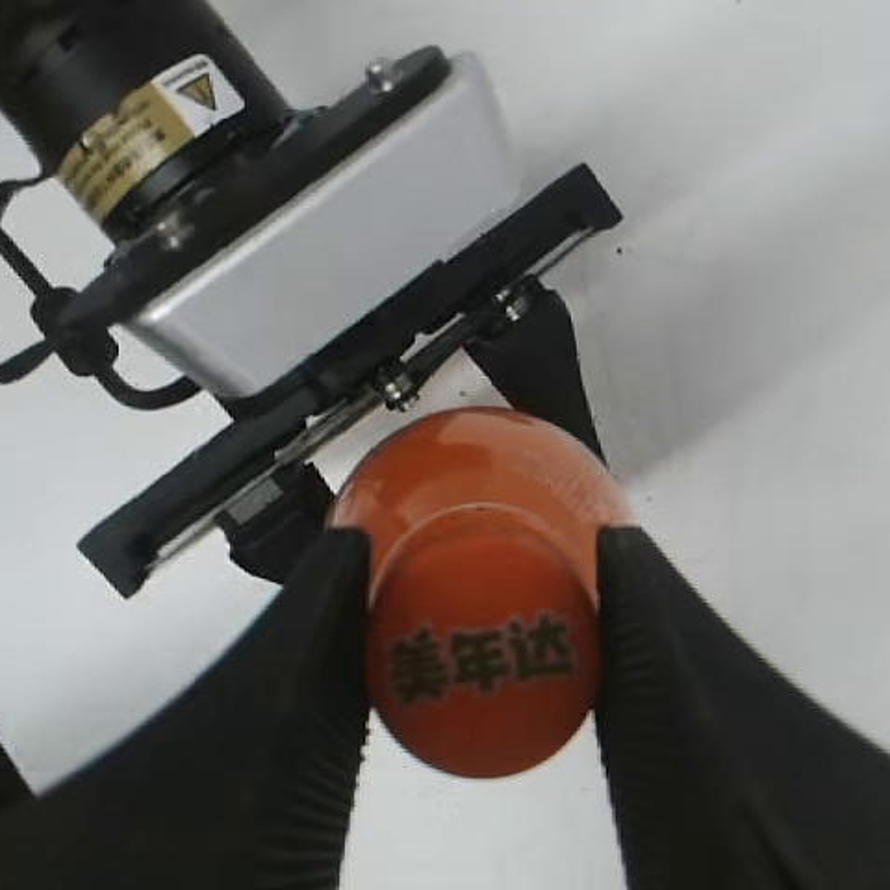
**Question:** Along whichever side is longest, how long is the label seen at [164, 115]? Round it. Say it as you would aloud.
**Answer:** Five centimetres

